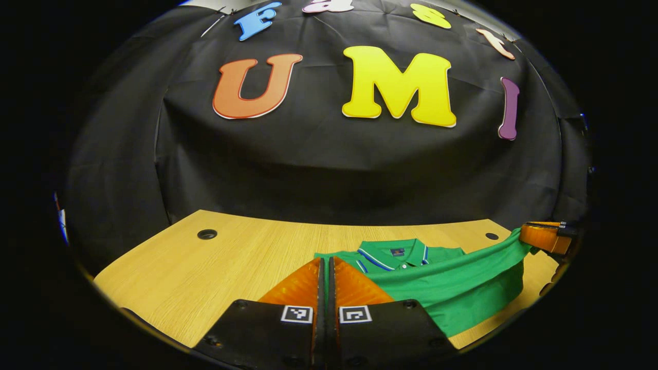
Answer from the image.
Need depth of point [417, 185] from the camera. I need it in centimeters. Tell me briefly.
Roughly 41.2 centimeters from the viewpoint.
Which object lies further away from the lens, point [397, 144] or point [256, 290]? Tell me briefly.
Probably point [397, 144].
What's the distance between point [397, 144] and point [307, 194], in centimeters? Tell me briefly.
Roughly 28.0 centimeters in a straight line.
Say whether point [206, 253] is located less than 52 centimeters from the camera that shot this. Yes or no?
Yes
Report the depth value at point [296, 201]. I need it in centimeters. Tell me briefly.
Estimated at 44.3 centimeters.
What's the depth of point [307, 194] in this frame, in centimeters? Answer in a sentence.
It's 43.6 centimeters away.
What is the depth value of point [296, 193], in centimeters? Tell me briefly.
Estimated at 43.6 centimeters.
